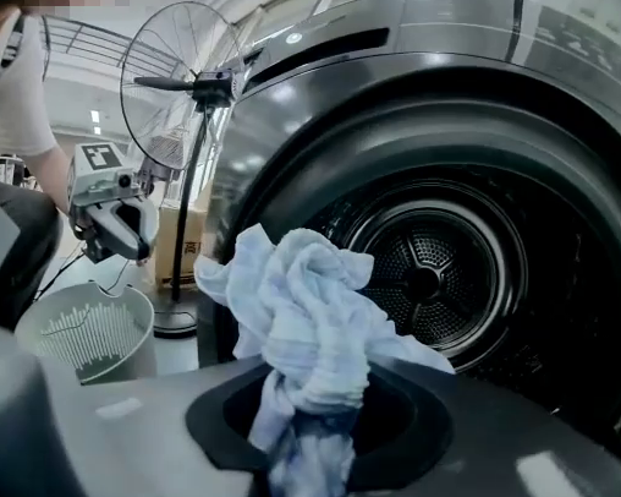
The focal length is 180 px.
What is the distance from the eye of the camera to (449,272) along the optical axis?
0.468 meters

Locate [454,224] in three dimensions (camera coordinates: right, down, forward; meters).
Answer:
(0.423, -0.077, 0.459)

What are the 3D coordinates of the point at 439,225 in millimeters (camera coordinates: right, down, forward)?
(385, -73, 482)

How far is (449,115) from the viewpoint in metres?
0.085

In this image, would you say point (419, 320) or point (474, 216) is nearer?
point (474, 216)

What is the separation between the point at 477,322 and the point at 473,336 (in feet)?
0.138

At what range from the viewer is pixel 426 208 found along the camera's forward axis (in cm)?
48.7

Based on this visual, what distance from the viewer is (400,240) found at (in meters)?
0.538

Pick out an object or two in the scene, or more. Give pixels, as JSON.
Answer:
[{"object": "crumpled pale blue cloth", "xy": [303, 301]}]

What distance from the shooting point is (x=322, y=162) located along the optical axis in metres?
0.138

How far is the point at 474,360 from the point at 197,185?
114.64 inches

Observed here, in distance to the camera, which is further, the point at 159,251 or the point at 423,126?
the point at 159,251

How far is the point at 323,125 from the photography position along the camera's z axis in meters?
0.132

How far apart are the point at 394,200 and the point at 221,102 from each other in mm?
770

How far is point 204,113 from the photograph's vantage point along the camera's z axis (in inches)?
24.96

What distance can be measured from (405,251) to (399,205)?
144mm

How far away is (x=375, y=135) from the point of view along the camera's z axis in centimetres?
11.5

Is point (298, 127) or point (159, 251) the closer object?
point (298, 127)
